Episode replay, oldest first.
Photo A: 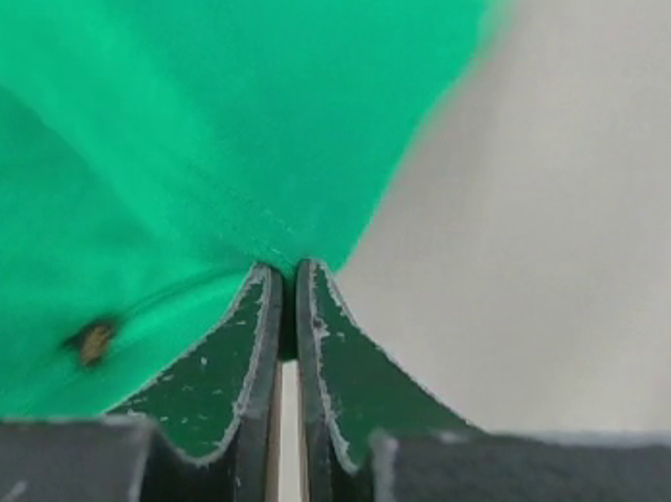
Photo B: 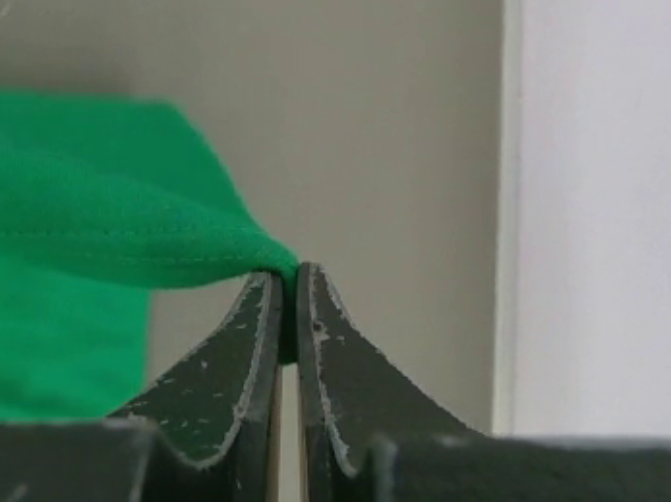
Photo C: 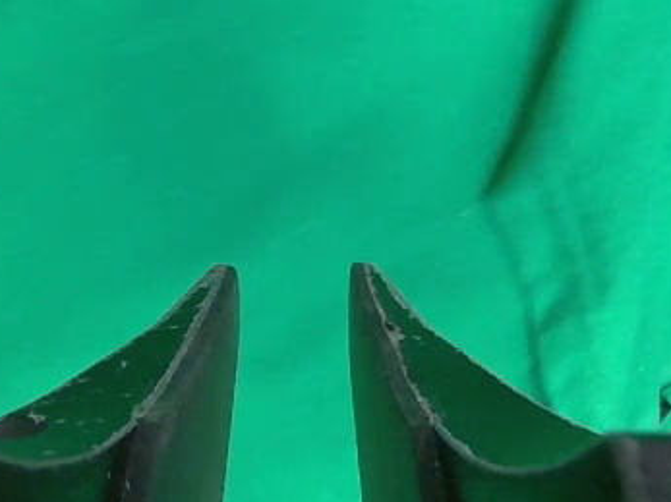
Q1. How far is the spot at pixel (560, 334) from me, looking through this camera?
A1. 23.8 centimeters

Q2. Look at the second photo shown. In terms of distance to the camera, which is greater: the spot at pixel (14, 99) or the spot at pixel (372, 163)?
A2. The spot at pixel (372, 163)

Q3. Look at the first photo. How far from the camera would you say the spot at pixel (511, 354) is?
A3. 30.2 centimeters

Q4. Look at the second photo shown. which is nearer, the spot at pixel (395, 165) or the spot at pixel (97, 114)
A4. The spot at pixel (97, 114)

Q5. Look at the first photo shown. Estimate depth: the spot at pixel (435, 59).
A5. 27.5 centimeters

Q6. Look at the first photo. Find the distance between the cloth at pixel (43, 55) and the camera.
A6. 22.4 centimeters

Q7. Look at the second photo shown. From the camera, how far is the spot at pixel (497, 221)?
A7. 38.4 centimeters

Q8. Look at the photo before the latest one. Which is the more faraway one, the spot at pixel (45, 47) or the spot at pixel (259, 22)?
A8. The spot at pixel (259, 22)

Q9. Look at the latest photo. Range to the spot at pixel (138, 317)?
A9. 18.3 centimeters

